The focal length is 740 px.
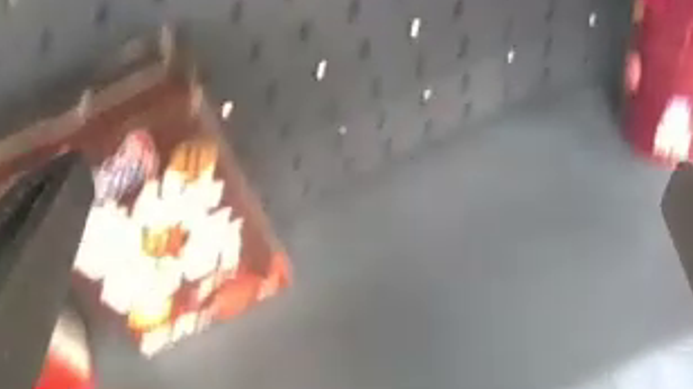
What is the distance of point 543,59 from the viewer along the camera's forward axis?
0.410m

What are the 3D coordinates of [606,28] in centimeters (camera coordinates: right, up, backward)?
(14.2, 9.1, -41.3)

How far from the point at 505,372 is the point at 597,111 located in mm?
166

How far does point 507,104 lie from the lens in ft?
1.397

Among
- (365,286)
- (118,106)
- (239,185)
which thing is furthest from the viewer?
(365,286)

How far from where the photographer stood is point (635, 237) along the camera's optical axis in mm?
379

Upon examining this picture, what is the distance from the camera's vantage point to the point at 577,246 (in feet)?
1.254

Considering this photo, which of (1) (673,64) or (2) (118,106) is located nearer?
(2) (118,106)

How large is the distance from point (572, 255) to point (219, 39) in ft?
0.670

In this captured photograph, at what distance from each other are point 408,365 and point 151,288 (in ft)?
0.426

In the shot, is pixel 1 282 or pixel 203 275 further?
pixel 203 275

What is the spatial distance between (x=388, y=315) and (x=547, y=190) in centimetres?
11.2

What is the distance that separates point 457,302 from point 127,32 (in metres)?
0.203

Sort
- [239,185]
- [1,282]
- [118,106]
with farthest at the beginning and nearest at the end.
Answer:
[239,185] → [118,106] → [1,282]

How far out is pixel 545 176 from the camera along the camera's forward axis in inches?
16.07

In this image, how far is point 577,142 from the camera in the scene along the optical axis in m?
0.417

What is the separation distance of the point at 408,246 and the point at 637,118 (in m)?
0.133

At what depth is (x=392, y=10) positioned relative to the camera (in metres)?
0.348

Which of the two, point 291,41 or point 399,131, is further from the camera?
point 399,131

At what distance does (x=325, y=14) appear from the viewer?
33.6 cm

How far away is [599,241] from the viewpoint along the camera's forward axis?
38.1 centimetres

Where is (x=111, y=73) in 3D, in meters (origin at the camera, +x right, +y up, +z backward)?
(-0.095, 0.049, -0.297)

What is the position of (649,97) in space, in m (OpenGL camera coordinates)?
(0.145, 0.046, -0.361)
